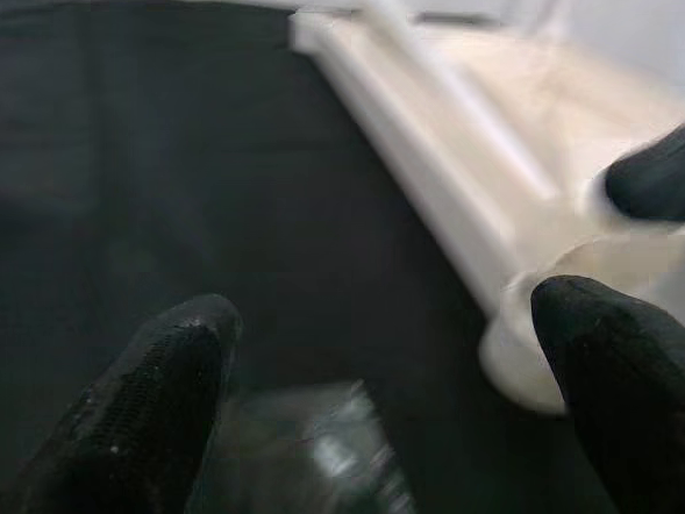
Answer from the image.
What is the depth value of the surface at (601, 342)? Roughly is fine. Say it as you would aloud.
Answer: Seven centimetres
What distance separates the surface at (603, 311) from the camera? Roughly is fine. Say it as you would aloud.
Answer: Eight centimetres
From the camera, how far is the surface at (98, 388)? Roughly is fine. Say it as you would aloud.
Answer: Seven centimetres
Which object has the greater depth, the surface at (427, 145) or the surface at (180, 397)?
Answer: The surface at (427, 145)
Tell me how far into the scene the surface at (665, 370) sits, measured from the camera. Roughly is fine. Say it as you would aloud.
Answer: Six centimetres
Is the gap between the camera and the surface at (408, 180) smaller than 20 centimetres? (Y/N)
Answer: N
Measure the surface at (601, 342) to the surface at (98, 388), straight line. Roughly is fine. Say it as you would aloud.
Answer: Eight centimetres
